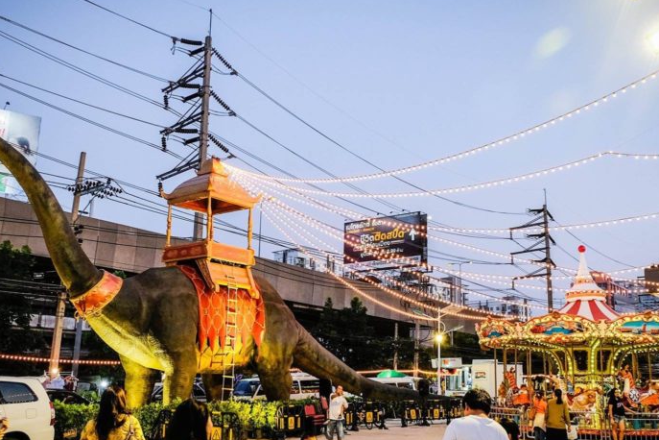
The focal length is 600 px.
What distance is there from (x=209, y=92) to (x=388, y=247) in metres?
32.4

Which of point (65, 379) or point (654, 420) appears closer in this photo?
point (654, 420)

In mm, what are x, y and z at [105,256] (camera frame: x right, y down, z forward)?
(-10764, 1761, 29325)

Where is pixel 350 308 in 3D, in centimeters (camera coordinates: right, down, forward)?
(132, 550, 3698)

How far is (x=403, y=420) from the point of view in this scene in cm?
2337

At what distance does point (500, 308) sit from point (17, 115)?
53440 mm

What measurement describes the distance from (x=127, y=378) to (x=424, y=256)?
128ft

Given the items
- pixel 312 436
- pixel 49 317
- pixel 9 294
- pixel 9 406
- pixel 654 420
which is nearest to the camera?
pixel 312 436

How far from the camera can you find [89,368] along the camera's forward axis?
3846cm

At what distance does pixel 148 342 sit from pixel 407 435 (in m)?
10.6

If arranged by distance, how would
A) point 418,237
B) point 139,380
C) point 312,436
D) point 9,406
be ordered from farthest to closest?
1. point 418,237
2. point 139,380
3. point 9,406
4. point 312,436

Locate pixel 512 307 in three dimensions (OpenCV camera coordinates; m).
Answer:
(22.76, 10.93, 73.69)

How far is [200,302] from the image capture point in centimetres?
1226

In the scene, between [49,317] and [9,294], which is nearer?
[9,294]

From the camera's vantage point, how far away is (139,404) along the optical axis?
12.5 metres

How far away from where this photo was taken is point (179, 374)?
38.2 ft

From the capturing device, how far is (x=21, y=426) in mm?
10486

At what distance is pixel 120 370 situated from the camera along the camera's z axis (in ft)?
113

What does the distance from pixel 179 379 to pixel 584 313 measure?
14184 millimetres

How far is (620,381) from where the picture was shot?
838 inches

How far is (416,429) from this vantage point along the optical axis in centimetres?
2165

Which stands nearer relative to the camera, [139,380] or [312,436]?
[312,436]

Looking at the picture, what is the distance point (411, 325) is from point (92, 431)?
47987 mm
